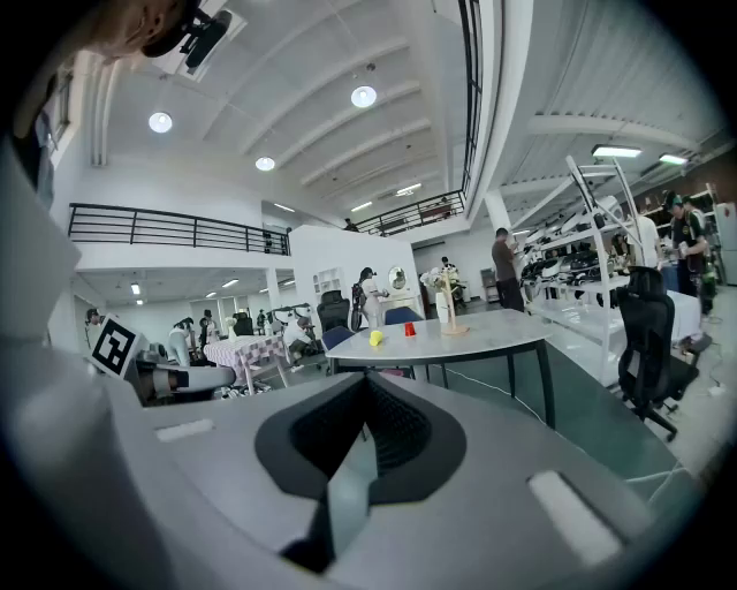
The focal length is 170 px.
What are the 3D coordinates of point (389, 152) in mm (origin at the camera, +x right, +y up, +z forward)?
(803, 5244, 5746)

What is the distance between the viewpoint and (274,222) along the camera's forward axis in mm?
6649

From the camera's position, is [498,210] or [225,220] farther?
[225,220]

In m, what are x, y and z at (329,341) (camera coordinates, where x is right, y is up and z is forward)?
(-0.264, -0.364, 1.128)

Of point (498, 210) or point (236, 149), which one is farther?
point (236, 149)

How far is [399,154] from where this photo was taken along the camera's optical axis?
591.1 cm

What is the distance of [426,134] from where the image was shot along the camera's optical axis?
15.993 ft

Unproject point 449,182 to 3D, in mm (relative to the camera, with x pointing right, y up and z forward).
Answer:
(3408, 4446, 6331)

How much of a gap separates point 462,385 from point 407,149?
7.577 meters

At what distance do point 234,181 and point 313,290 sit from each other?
4.442 metres

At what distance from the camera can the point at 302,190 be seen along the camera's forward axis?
6789 mm

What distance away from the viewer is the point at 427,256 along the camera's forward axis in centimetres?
596.0

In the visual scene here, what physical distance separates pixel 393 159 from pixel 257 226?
18.981 feet

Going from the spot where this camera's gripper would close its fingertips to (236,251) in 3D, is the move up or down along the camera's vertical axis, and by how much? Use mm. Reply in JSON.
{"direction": "up", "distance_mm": 1055}

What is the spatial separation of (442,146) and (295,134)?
4.847 metres

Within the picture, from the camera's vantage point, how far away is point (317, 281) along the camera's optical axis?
5104mm

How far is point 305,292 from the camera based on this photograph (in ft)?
17.610

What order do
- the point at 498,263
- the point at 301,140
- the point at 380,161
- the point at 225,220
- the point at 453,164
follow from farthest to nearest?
the point at 380,161 → the point at 453,164 → the point at 301,140 → the point at 225,220 → the point at 498,263

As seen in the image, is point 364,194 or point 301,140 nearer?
point 301,140

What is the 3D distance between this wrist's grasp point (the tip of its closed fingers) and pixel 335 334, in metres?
1.186

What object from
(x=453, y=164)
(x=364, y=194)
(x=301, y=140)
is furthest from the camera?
(x=364, y=194)

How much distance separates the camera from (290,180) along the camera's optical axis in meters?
6.217

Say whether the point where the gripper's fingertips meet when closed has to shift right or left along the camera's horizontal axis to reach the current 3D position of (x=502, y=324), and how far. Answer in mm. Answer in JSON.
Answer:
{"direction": "right", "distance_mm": 720}

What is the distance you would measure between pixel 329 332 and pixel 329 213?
836.9 cm

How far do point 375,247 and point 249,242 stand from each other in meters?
3.922

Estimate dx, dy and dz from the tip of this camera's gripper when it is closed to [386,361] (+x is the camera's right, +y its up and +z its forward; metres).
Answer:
(0.086, -0.285, 0.653)

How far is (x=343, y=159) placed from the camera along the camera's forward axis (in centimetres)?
566.3
